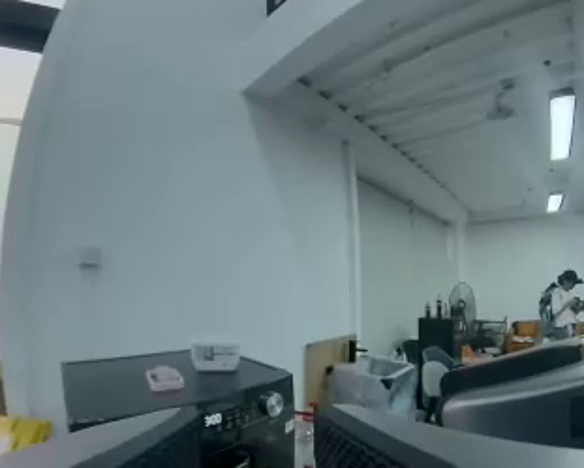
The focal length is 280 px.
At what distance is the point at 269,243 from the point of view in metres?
1.817

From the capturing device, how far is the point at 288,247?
1.934 m

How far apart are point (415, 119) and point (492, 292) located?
12.908 feet

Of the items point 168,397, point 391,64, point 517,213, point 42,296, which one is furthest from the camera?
point 517,213

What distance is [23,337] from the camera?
2.619 ft

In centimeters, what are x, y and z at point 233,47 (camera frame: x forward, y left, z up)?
(186.5, 39.3, 136.0)

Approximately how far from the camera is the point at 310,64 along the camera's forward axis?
5.363 ft

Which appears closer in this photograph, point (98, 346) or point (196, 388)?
point (196, 388)

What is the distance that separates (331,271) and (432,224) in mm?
3310

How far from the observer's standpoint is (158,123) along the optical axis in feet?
4.589

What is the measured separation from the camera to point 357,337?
230.3 centimetres

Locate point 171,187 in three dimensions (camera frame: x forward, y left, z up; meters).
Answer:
(1.405, 0.624, 0.256)

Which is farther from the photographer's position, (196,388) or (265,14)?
(265,14)

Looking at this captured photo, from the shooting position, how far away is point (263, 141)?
75.94 inches

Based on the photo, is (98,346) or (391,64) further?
(391,64)

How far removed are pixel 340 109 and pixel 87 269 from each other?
7.884 ft

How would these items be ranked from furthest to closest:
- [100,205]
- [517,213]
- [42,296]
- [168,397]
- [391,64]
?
[517,213], [391,64], [100,205], [42,296], [168,397]

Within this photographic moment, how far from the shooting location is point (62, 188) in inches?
40.34

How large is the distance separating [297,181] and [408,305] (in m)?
2.510

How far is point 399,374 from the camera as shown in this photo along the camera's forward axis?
1843 mm

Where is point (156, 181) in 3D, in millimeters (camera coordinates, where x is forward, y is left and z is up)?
(1350, 684, 281)

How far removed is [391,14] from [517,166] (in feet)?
10.878

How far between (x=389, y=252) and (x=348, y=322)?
138.2cm
